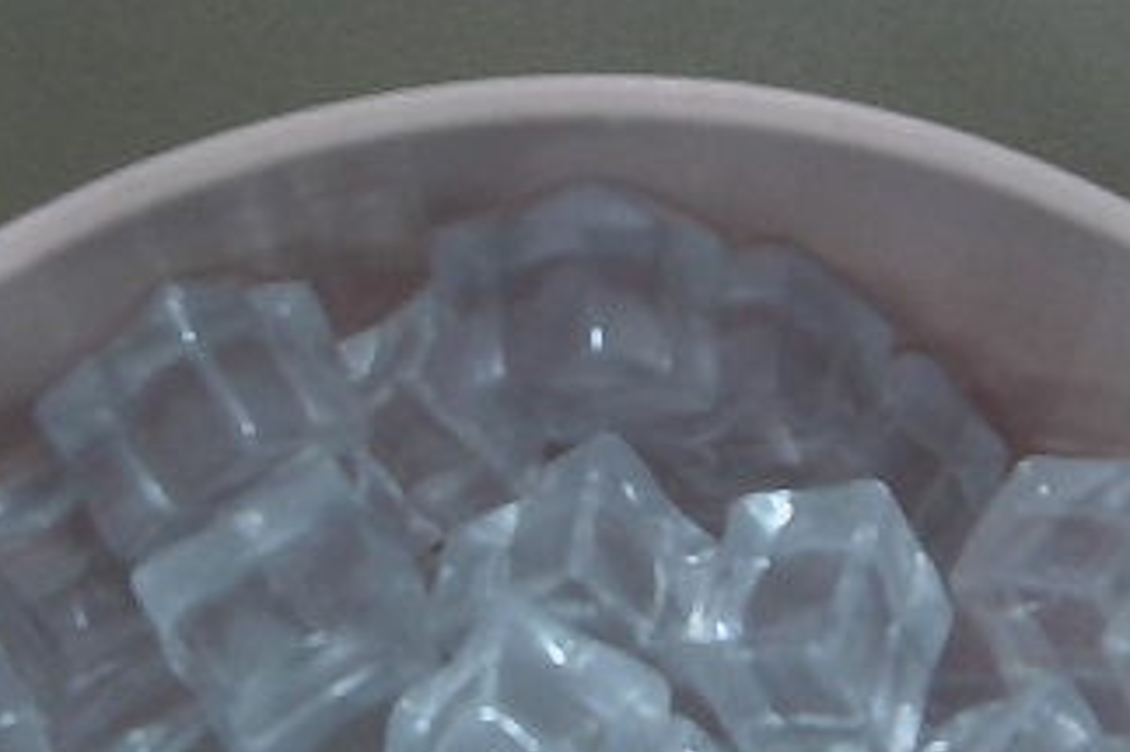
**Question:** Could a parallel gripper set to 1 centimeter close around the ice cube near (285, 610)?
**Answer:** no

